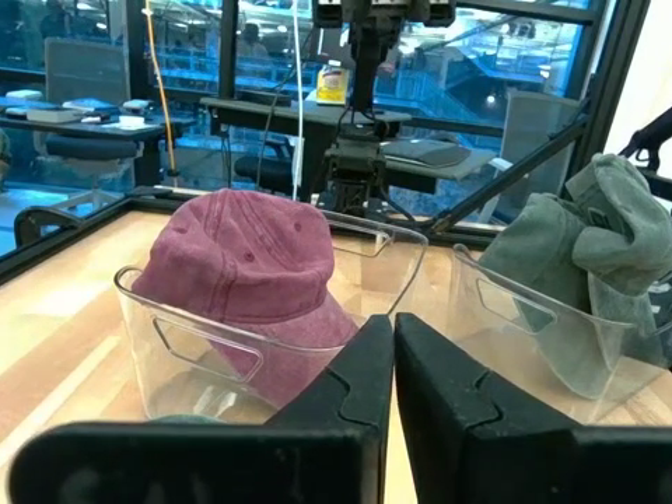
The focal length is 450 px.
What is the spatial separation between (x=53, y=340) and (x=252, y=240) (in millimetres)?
195

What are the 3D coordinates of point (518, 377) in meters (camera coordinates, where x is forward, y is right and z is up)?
(0.392, 0.161, -0.110)

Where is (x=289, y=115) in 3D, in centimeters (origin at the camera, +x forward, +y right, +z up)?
(120.8, -12.3, 36.1)

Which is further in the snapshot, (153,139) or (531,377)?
(153,139)

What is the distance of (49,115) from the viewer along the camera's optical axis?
76.77 inches

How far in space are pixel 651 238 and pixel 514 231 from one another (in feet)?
0.32

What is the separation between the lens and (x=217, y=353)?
0.913 feet

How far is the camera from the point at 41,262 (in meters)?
0.52

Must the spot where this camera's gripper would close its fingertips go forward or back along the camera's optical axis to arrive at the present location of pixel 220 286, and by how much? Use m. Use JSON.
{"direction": "forward", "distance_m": 0.195}

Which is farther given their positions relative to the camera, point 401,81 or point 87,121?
point 401,81

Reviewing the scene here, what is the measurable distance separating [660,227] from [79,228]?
642mm

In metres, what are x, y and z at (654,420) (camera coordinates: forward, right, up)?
(0.381, 0.277, -0.147)

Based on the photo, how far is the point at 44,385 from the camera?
33.3 centimetres

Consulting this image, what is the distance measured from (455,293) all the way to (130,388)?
0.29 metres

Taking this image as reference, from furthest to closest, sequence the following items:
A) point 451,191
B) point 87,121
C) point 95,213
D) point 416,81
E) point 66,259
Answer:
point 416,81 > point 87,121 > point 451,191 > point 95,213 > point 66,259

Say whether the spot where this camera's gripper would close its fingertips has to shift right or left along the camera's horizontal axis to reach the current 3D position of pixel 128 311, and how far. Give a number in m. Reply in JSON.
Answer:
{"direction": "left", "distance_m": 0.141}

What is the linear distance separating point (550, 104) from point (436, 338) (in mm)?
3113

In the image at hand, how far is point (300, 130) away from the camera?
116.7 cm

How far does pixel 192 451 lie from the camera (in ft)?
0.11

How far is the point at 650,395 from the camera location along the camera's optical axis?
16.41 inches

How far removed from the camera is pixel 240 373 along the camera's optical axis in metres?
0.28

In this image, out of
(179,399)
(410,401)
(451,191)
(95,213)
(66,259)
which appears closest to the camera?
(410,401)

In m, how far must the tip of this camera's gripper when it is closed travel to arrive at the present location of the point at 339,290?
0.44

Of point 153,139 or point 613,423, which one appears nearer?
point 613,423

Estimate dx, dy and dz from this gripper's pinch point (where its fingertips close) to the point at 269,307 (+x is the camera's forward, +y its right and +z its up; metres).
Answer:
(0.217, -0.061, -0.019)

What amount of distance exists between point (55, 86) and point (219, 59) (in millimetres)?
2541

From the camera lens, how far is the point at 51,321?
16.22 inches
